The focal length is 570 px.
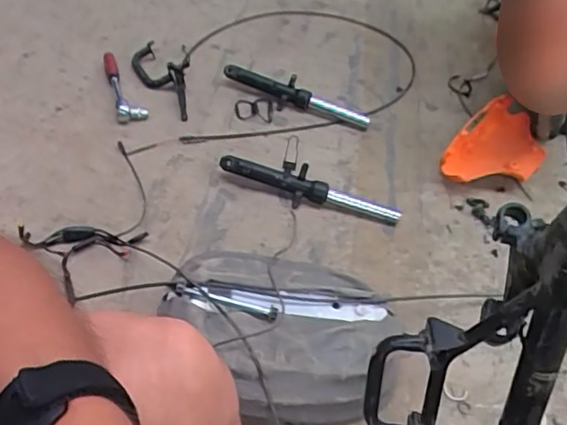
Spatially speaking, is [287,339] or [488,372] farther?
[488,372]

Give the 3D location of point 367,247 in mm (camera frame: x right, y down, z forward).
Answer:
(145, 60, 978)

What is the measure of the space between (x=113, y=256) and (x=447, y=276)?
55.6 cm

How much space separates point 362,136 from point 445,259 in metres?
0.288

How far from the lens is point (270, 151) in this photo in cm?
105.5

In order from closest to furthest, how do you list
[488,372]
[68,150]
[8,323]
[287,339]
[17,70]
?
[8,323] → [287,339] → [488,372] → [68,150] → [17,70]

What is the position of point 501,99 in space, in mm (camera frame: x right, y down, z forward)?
(437, -227, 1138)

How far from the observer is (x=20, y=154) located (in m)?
1.054

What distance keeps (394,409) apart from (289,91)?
0.615 metres

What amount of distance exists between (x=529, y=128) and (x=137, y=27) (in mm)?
868

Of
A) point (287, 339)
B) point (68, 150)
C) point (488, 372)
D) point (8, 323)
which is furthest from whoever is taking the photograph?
point (68, 150)

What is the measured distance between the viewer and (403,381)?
83.4 cm

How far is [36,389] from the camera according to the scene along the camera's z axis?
251 mm

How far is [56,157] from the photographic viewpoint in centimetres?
102.9

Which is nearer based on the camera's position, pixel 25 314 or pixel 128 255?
pixel 25 314

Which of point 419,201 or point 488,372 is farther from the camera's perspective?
point 419,201

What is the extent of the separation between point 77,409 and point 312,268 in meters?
0.641

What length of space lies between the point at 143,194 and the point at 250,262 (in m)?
0.256

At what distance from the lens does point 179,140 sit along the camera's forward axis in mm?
1067

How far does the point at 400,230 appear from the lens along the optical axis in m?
1.010

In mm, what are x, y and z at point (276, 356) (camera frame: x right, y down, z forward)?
(-10, 192, 757)

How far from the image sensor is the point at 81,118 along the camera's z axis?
43.13 inches

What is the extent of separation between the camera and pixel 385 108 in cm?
115.5
